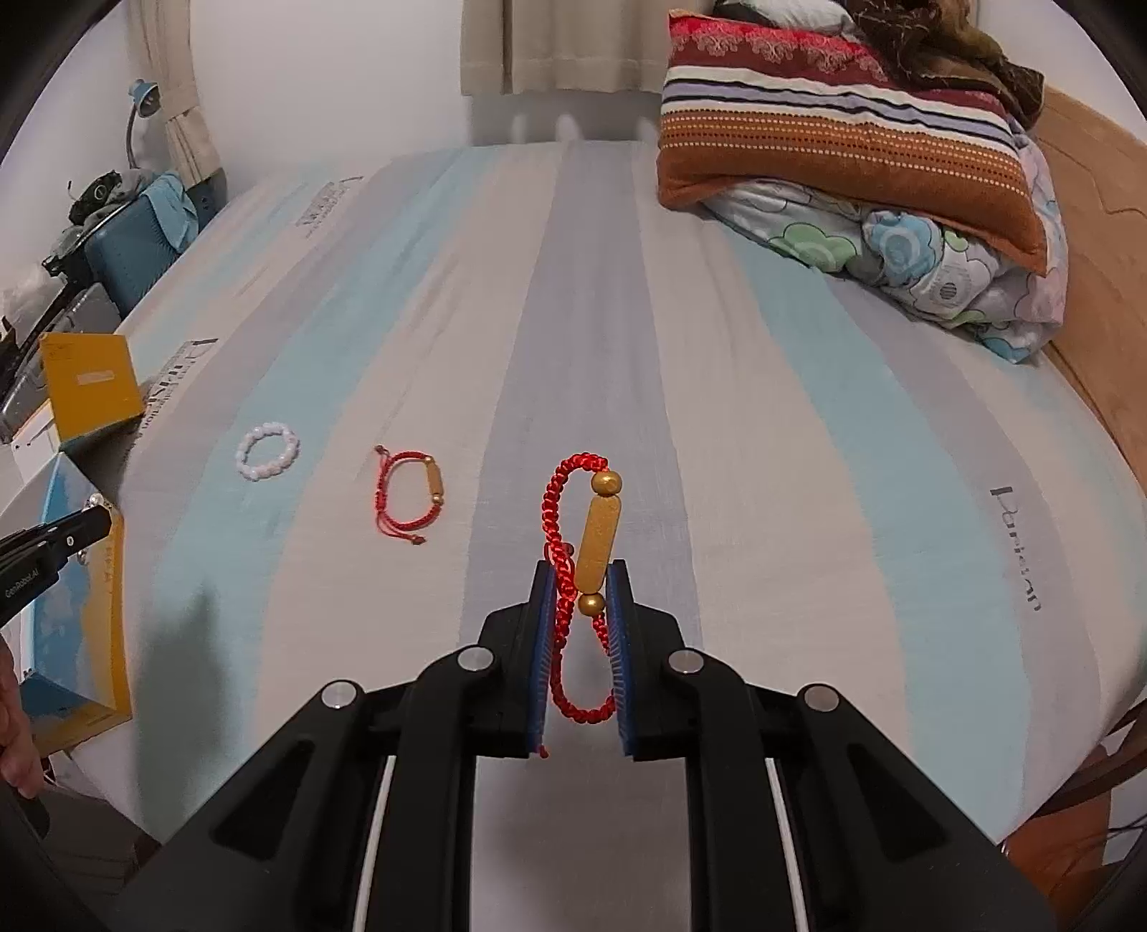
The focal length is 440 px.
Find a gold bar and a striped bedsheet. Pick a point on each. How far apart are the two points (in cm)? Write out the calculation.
Gold bar: pixel (603, 515), depth: about 11.8 cm
Striped bedsheet: pixel (882, 509), depth: about 31.2 cm
Gap in the image plane: about 24.7 cm
Depth gap = 31.2 - 11.8 = 19.4 cm
Total distance = sqrt(gap in the image plane^2 + depth gap^2) = sqrt(24.7^2 + 19.4^2) = 31.4 cm
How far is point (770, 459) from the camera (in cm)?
34.4
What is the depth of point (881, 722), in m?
0.211
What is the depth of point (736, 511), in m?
0.313
